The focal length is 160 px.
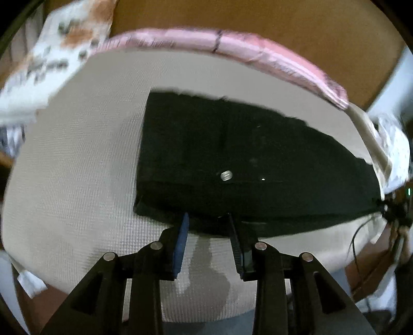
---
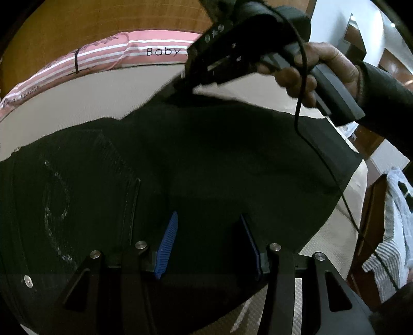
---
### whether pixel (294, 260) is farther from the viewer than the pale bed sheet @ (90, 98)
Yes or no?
No.

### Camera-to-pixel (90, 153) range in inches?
5.4

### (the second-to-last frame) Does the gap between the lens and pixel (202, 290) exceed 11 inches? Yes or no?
No.

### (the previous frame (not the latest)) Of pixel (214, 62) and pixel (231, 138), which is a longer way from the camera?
pixel (214, 62)

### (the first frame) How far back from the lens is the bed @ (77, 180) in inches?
6.1

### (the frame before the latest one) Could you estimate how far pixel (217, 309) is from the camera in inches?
5.2

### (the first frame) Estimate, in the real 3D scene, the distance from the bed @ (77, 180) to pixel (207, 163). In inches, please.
6.7

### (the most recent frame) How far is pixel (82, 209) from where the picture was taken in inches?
4.2

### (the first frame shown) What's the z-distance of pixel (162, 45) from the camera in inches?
13.5

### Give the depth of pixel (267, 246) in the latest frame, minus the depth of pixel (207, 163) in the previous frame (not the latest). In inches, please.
-2.9

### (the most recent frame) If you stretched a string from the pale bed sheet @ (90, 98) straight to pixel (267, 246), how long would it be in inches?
12.6

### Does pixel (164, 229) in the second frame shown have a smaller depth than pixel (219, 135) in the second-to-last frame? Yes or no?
Yes.

